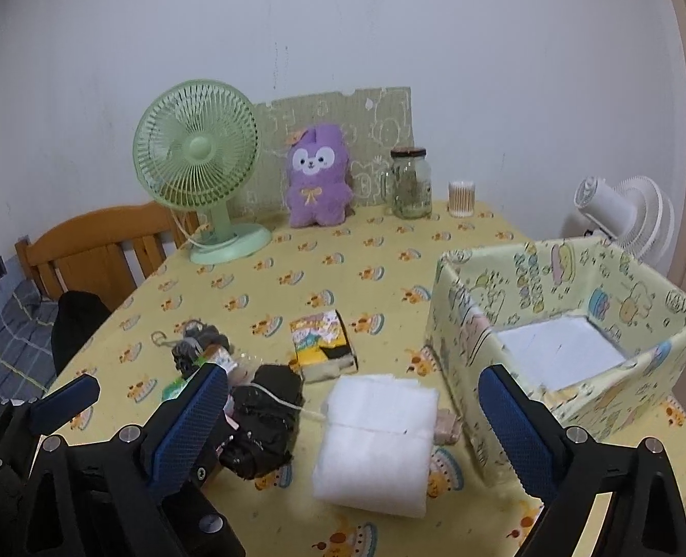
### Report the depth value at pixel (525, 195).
70.1 centimeters

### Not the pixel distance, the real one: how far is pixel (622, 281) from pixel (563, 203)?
62.9 centimeters

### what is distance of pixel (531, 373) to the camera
23.0 centimeters

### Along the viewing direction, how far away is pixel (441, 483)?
17.1 centimeters

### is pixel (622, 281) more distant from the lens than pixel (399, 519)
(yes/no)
yes

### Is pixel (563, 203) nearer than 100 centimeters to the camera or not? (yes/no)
yes

